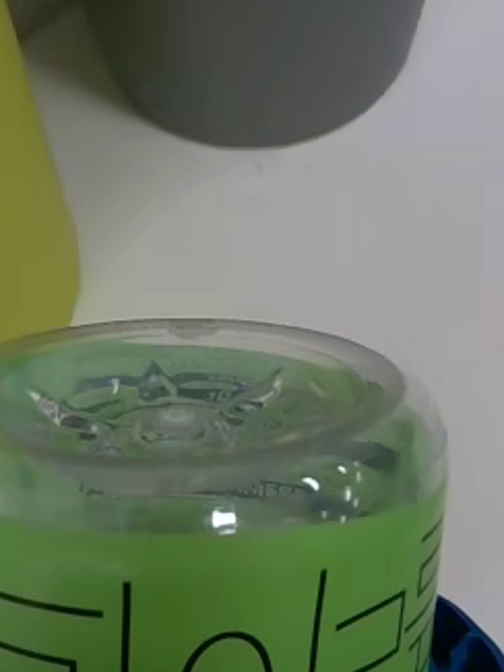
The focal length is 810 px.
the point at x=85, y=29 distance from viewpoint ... 17.7 inches.
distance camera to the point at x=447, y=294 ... 14.0 inches.
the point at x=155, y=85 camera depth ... 15.0 inches.
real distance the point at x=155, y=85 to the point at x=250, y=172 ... 2.4 inches.
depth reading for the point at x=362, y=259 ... 14.5 inches.
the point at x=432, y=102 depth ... 16.0 inches.
